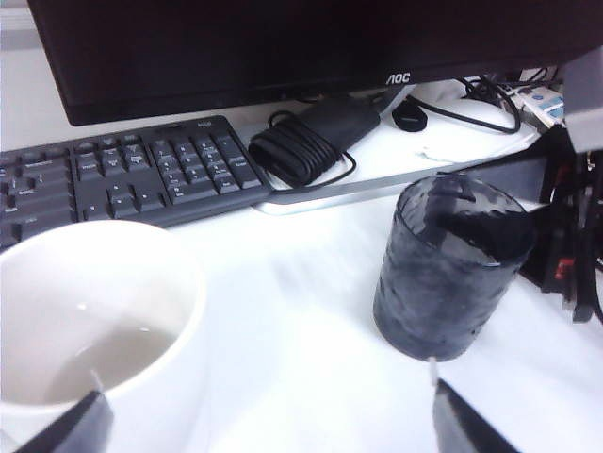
grip width for the black cup located at (462, 236) = 6.5 centimeters
the white cup located at (104, 297) depth (from camera) = 20.3 centimeters
the black cup located at (462, 236) distance from the white cup located at (104, 297) = 19.2 centimeters
distance from camera to the black cup located at (462, 236) = 24.6 centimeters
object length the black cup located at (462, 236) = 11.7 centimeters
